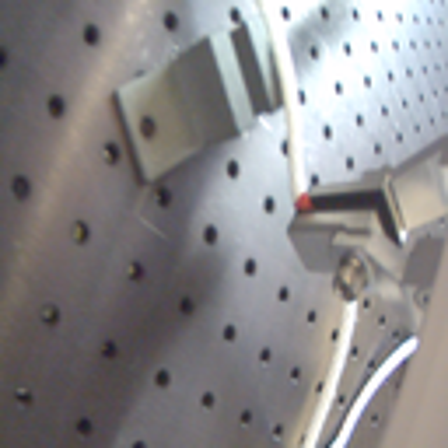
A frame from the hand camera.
1. What is the length of the grey bracket @ x=215, y=89 at its widest or tallest, whichever is longer, in centimeters? A rough figure will do. Leave out the unit.
6
2. How far does the grey bracket @ x=215, y=89 lie from the point of view of this shot, in centimeters? A rough figure will do. Leave out the unit.
13
